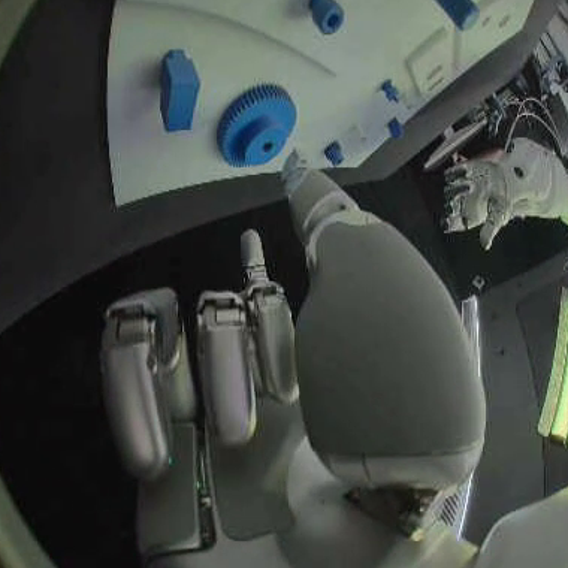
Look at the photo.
Question: Please work out how wide the blue gear seen at x=259, y=123 is. (in inches) Reply in plain English.
Answer: 2.2 in

Question: What's the depth of the blue gear seen at x=259, y=123 in this frame in inches? Reply in plain English.
Answer: Looks like 4.5 in.

